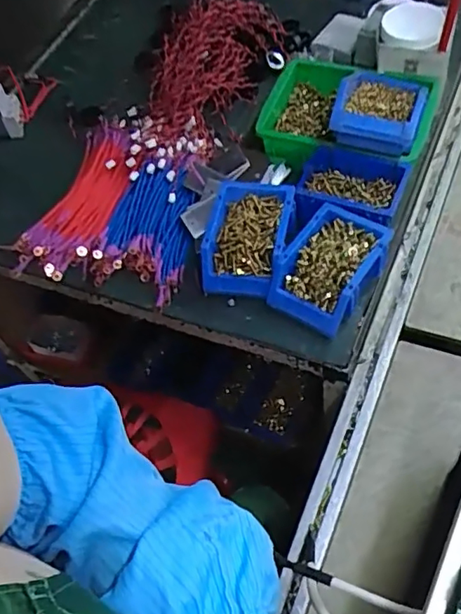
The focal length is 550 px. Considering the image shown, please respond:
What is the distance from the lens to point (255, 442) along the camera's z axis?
40.61 inches

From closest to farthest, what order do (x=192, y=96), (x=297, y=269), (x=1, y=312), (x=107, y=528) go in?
(x=107, y=528) < (x=297, y=269) < (x=192, y=96) < (x=1, y=312)

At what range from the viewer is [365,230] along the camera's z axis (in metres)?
0.707

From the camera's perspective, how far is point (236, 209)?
0.768 m

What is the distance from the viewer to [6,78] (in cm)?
102.7

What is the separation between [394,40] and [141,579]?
0.802 m

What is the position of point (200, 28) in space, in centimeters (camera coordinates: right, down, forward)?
(-4.1, -41.5, 89.8)

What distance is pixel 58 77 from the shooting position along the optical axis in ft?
3.442

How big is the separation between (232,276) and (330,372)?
0.592 feet

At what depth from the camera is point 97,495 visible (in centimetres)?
29.7

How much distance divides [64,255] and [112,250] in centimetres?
7.6

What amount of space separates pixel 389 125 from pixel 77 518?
63.3 cm

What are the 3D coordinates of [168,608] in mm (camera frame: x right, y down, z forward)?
(-31, 150, 262)

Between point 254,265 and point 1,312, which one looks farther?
point 1,312

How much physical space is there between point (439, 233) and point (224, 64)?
1.382 feet

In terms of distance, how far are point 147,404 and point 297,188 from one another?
412 mm

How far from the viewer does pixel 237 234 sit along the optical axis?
0.745 metres

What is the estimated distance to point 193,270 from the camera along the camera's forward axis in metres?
0.784

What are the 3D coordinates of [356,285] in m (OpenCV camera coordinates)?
(0.155, -0.025, 0.674)

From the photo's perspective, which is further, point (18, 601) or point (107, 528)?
point (107, 528)

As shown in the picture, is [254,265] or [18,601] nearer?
[18,601]

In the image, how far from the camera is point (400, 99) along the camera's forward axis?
0.799 m

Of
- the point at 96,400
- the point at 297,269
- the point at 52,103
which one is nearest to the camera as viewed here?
the point at 96,400
